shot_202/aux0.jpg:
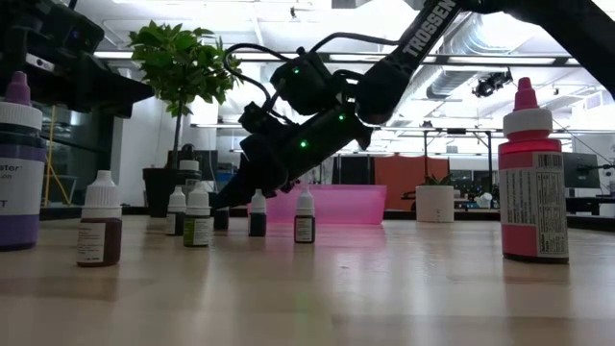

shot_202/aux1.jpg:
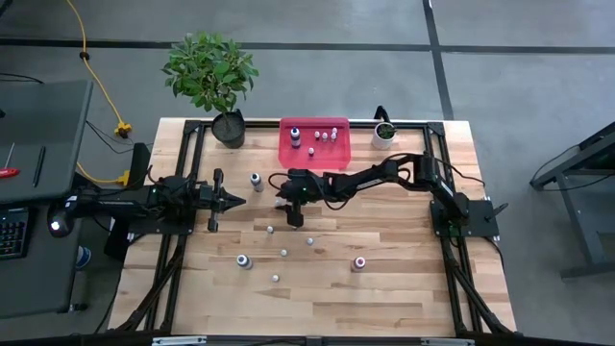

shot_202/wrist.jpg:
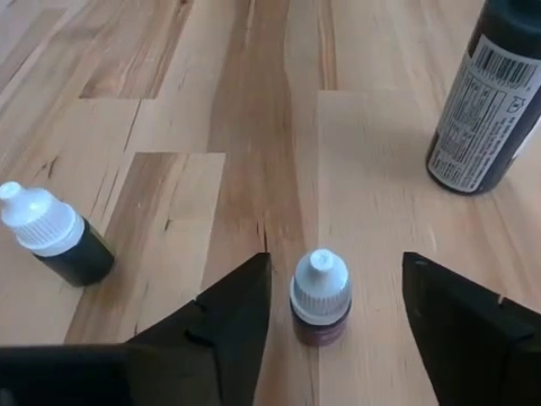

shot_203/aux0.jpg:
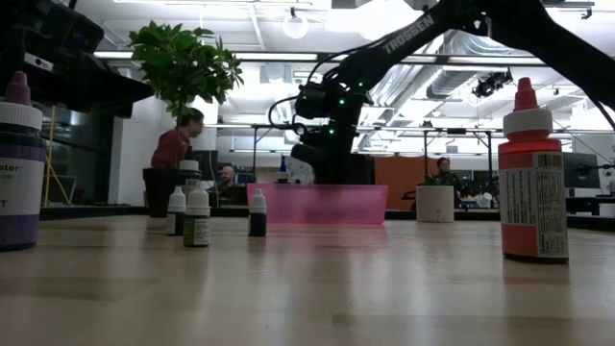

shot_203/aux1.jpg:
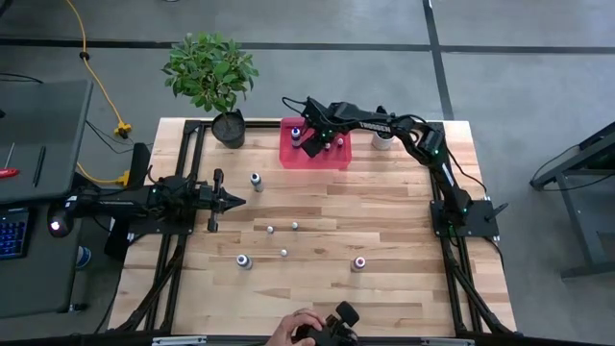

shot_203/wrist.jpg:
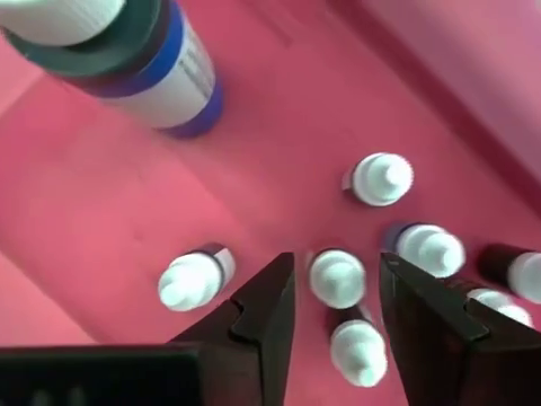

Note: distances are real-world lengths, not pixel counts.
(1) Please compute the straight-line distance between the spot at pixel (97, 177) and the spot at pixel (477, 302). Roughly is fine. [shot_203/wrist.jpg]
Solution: 0.15 m
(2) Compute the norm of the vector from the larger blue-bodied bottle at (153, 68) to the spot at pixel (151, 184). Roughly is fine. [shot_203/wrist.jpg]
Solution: 0.08 m
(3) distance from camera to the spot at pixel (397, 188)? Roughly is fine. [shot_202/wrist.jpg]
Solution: 0.16 m
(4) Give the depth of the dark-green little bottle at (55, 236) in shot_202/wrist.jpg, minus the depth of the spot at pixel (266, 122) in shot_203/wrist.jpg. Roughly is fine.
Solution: -0.03 m
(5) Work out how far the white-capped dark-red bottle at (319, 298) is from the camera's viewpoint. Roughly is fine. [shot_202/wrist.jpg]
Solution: 0.09 m
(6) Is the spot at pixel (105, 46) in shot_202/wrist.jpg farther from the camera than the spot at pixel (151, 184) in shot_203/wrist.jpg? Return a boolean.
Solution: True
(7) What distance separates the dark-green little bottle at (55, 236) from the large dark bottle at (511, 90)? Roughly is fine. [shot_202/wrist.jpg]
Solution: 0.15 m
